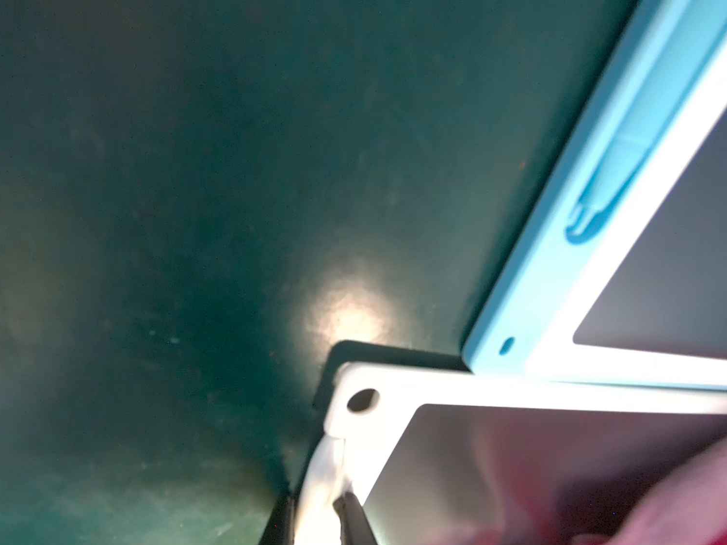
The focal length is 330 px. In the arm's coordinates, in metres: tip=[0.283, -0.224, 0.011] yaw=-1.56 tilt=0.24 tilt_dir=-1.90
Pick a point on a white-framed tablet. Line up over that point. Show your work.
White-framed tablet: at (573, 322)
Spot straight below the gripper: (320, 477)
Gap right in the image ≈ 0.062 m
Gap up in the image ≈ 0.045 m
Image right, in the arm's axes = (cos(yaw), sin(yaw)) = (cos(-1.56), sin(-1.56)) = (0.011, -1.000)
Image up, in the arm's axes = (-sin(yaw), cos(yaw)) = (1.000, 0.011)
Move = gap right × image right + gap up × image up = 0.062 × (0.011, -1.000) + 0.045 × (1.000, 0.011) = (0.046, -0.062) m
Goal = tip + move = (0.283, -0.224) + (0.046, -0.062) = (0.329, -0.286) m
Distance to move = √(0.046² + (-0.062)²) = 0.077 m
Lined up to begin with (within 0.02 m)? 0.077 ≥ 0.02, so no
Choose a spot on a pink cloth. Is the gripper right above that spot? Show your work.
Pink cloth: at (670, 536)
Spot straight below the gripper: (320, 477)
Gap right in the image ≈ 0.153 m
Gap up in the image ≈ -0.067 m
Image right, in the arm's axes = (cos(yaw), sin(yaw)) = (cos(-1.56), sin(-1.56)) = (0.011, -1.000)
Image up, in the arm's axes = (-sin(yaw), cos(yaw)) = (1.000, 0.011)
Move = gap right × image right + gap up × image up = 0.153 × (0.011, -1.000) + (-0.067) × (1.000, 0.011) = (-0.065, -0.154) m
Goal = tip + move = (0.283, -0.224) + (-0.065, -0.154) = (0.218, -0.378) m
Distance to move = √((-0.065)² + (-0.154)²) = 0.167 m
Lined up (within 0.02 m)? 0.167 ≥ 0.02, so no
